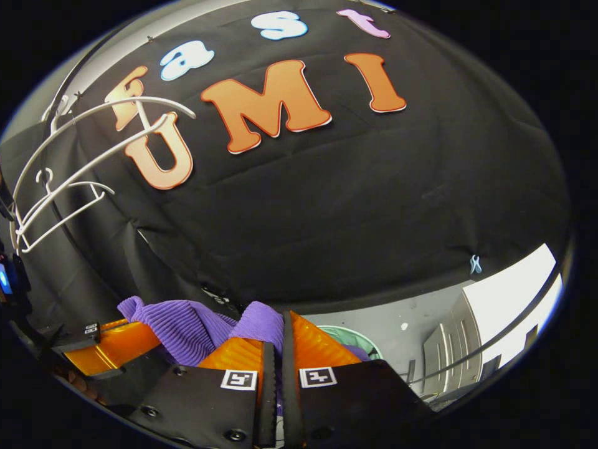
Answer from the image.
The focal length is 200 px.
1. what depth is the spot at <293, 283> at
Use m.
The spot at <293, 283> lies at roughly 0.971 metres from the camera.
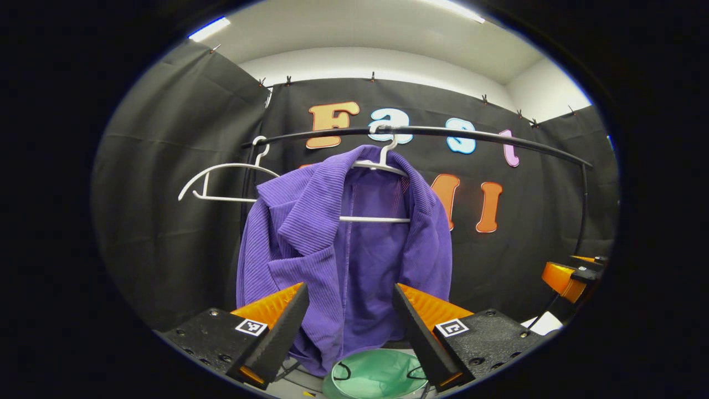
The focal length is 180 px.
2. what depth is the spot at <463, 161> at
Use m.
The spot at <463, 161> lies at roughly 0.714 metres from the camera.
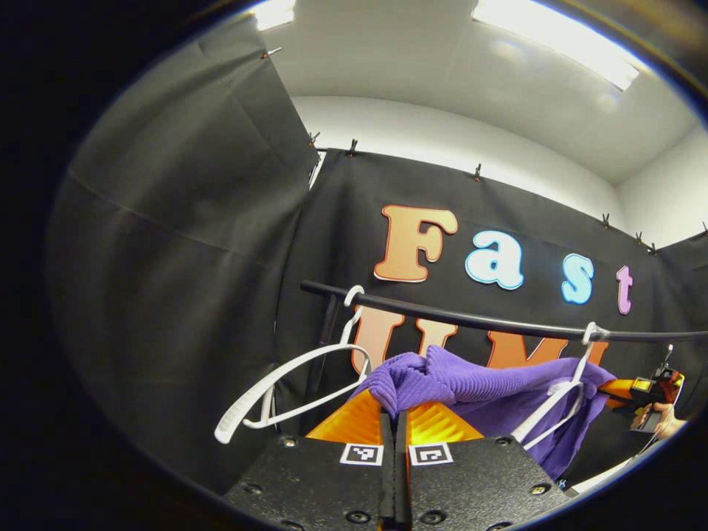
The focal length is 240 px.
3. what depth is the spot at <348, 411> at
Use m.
The spot at <348, 411> lies at roughly 0.095 metres from the camera.
